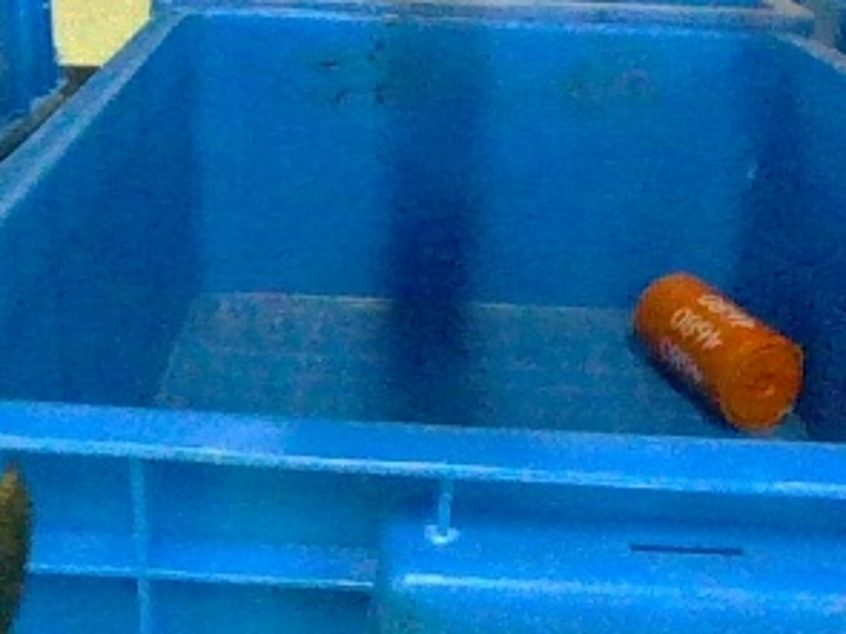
How wide is the orange cap, so I know how far to open the claw, in cm? Number only. -> 4.3
I want to know how far the orange cap is from the camera. (in cm) Number only. -> 50.4
Need to know how long the orange cap is before moving on. (in cm) Number only. -> 8.7
